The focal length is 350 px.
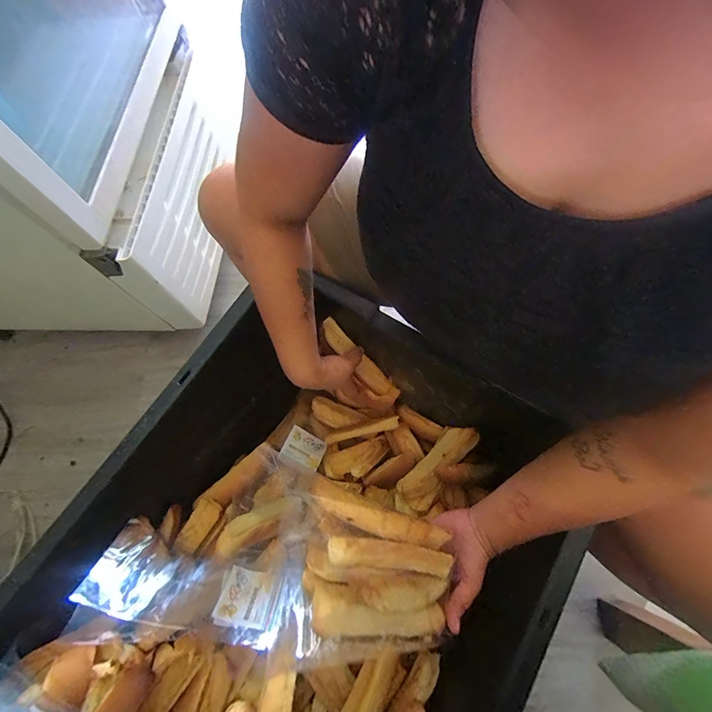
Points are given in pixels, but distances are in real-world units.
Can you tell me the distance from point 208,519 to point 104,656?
0.169 metres

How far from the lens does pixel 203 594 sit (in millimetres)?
453

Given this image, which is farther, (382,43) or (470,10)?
(382,43)

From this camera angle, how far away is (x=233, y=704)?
15.73 inches

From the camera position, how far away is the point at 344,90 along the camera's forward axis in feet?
0.659

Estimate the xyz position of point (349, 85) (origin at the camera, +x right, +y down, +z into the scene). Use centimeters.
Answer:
(-0.4, -15.2, 19.7)

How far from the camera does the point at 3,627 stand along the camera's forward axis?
0.398 m

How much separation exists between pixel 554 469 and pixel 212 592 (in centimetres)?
44.6

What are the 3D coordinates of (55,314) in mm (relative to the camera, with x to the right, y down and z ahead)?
(-634, -87, 739)

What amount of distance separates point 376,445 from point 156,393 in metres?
0.534

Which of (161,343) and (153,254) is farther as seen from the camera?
(161,343)

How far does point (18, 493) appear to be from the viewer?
754mm

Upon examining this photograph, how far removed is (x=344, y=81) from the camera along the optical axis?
0.645 ft

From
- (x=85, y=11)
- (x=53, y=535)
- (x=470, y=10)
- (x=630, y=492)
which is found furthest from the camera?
(x=85, y=11)

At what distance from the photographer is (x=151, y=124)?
66.5 centimetres

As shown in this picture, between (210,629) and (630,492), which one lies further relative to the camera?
(210,629)

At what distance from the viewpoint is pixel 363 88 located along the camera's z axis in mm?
195

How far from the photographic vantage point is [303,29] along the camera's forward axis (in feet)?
0.603

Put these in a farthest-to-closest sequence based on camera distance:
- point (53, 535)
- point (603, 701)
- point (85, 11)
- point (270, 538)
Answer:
point (85, 11), point (603, 701), point (270, 538), point (53, 535)

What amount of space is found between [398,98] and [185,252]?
663 mm

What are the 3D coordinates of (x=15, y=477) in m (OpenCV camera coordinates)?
(-0.737, 0.263, 0.760)

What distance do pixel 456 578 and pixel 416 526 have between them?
8.3 cm

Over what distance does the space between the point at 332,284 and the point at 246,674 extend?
485 millimetres
